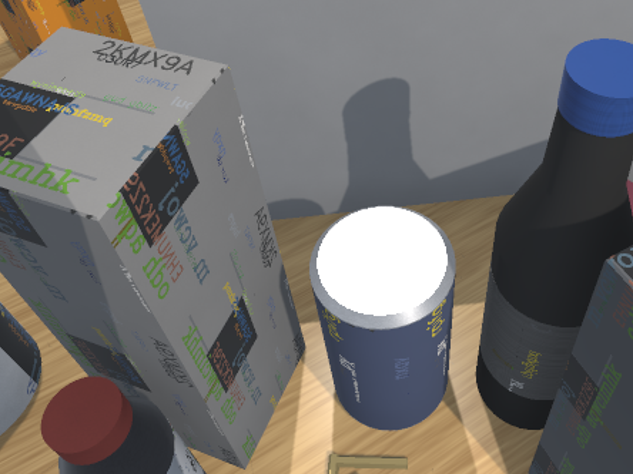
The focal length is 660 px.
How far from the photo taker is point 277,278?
0.340 metres

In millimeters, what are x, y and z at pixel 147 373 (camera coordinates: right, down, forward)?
(-71, 58, 307)

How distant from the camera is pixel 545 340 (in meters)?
0.286

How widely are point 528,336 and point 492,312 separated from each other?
0.023m

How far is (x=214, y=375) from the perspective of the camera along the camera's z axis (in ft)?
1.004

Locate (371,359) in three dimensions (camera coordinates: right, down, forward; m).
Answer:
(0.025, 0.055, 0.306)

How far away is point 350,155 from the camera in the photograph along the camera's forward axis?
1.394ft

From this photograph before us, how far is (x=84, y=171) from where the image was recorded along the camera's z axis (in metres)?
0.214

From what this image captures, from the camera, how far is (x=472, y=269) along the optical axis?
431 mm

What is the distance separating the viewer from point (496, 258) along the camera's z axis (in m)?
0.279

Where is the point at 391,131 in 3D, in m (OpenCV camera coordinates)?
(0.047, -0.066, 0.408)

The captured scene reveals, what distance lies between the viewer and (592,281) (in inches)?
9.86

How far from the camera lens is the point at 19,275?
0.272m
